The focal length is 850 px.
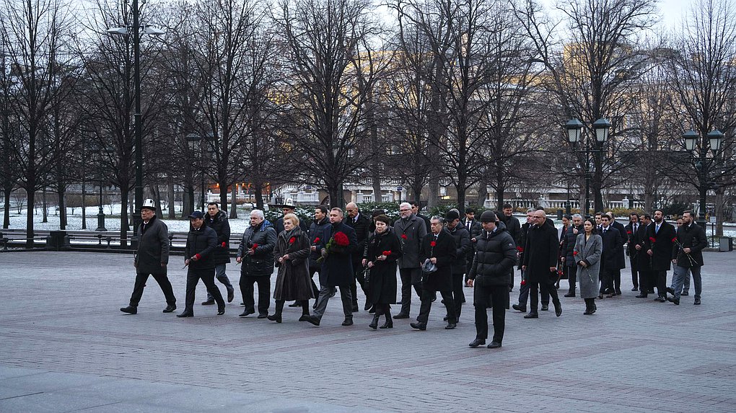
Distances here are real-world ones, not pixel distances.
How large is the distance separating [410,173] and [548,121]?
933 cm

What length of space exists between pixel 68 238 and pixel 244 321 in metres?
22.0

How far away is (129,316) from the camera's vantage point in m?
13.8

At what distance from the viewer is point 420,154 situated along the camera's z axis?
33.5 metres

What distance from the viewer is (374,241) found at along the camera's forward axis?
12984 millimetres

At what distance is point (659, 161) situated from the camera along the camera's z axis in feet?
128

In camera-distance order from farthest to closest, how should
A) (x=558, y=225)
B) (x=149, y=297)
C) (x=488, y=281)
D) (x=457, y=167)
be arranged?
(x=558, y=225), (x=457, y=167), (x=149, y=297), (x=488, y=281)

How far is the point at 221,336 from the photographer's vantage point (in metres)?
11.7

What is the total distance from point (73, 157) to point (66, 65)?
4139mm

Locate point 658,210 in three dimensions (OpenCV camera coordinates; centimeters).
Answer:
(602, 7, 1756)

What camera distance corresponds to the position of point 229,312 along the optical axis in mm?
14602

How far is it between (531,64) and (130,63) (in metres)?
19.2

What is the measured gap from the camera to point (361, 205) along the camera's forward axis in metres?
42.1

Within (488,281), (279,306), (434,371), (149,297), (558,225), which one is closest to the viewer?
(434,371)

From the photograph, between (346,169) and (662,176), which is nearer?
(346,169)

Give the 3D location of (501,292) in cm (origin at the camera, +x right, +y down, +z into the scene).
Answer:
(173, 112, 1098)

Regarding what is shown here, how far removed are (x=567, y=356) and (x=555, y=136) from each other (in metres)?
34.0

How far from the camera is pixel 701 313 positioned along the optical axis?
14.8 meters

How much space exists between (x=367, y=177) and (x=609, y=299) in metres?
21.2

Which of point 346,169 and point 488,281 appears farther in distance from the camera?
point 346,169

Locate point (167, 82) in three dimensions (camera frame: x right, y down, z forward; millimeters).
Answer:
(-8758, -5409, 36938)

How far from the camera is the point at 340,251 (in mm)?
12867

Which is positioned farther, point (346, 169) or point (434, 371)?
point (346, 169)
